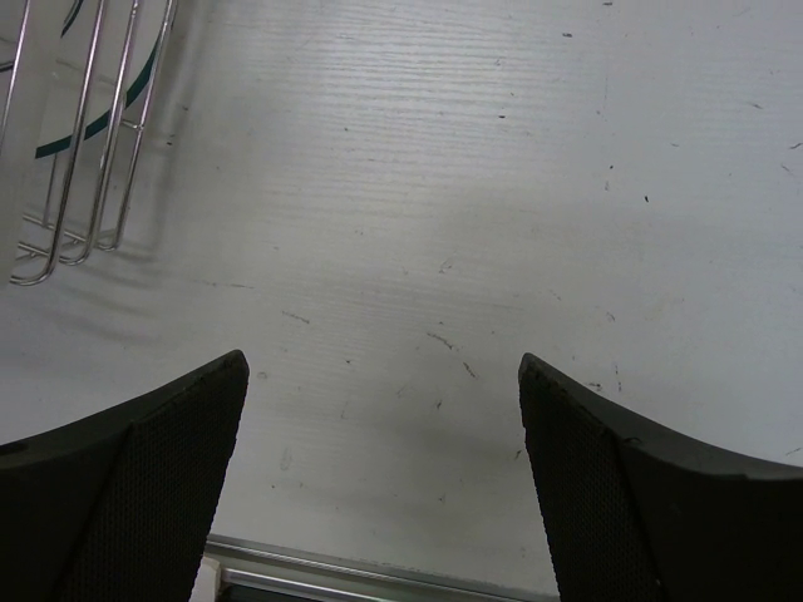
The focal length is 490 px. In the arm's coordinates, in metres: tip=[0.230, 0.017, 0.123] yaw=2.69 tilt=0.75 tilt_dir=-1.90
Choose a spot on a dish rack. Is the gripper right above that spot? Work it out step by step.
Dish rack: pixel (40, 55)
Where the gripper would land: (414, 309)
Offset right in the picture ≈ -0.124 m
Offset up in the picture ≈ 0.101 m
Picture right, in the arm's axes = (cos(yaw), sin(yaw)) = (cos(2.69), sin(2.69)) = (-0.900, 0.436)
Picture up, in the arm's axes = (-sin(yaw), cos(yaw)) = (-0.436, -0.900)
Move = offset right × picture right + offset up × picture up = -0.124 × (-0.900, 0.436) + 0.101 × (-0.436, -0.900) = (0.068, -0.145) m
New position = tip + move = (0.230, 0.017) + (0.068, -0.145) = (0.298, -0.128) m
Distance to move = √(0.068² + (-0.145)²) = 0.160 m
Lined up (within 0.02 m)? 0.160 ≥ 0.02, so no
